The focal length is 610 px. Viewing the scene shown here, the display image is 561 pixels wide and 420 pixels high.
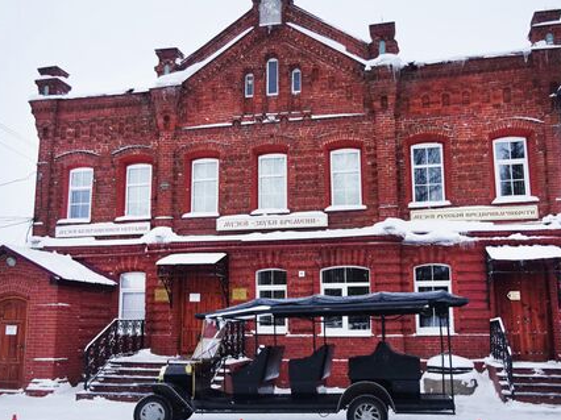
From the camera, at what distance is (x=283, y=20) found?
60.6 feet

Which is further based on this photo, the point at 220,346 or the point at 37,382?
the point at 37,382

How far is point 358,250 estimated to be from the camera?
16.6 meters

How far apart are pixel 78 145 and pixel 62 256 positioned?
3.75m

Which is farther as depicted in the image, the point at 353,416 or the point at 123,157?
the point at 123,157

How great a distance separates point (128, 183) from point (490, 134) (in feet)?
35.8

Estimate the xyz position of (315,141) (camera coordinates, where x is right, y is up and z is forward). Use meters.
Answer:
(1.01, 1.98, 17.65)

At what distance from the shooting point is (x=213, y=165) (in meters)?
18.6

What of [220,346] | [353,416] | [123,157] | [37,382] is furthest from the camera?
[123,157]

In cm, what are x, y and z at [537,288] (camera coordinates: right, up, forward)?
(678, -208, 1603)

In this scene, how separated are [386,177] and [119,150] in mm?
8369

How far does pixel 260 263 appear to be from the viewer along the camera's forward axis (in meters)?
17.1

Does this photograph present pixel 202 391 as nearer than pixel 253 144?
Yes

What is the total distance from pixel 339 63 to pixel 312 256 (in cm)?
569

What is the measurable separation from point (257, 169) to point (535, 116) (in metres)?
7.87

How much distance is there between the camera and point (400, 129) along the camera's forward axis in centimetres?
1730

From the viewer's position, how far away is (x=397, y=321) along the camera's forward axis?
16.0 m

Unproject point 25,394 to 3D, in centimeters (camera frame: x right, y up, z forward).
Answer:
(-666, -482, 1567)

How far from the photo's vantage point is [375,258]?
1635 cm

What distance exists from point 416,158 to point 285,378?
715 centimetres

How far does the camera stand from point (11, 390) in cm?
1599

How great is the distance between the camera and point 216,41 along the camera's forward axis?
1933 centimetres

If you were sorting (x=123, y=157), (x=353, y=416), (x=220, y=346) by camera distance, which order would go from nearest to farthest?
(x=353, y=416)
(x=220, y=346)
(x=123, y=157)
